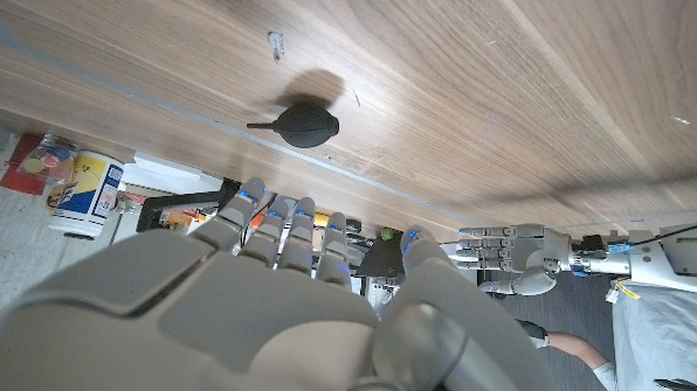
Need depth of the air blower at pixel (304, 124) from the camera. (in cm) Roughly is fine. About 32 centimetres.
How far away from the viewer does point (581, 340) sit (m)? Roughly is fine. The depth is 1.22 metres.
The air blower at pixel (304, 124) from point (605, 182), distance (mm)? 485 millimetres or so.
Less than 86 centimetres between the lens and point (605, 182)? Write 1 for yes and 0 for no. 1
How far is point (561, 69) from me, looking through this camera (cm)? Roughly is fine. Maybe 25 centimetres.
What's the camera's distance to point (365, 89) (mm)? I'd estimate 307 millimetres.
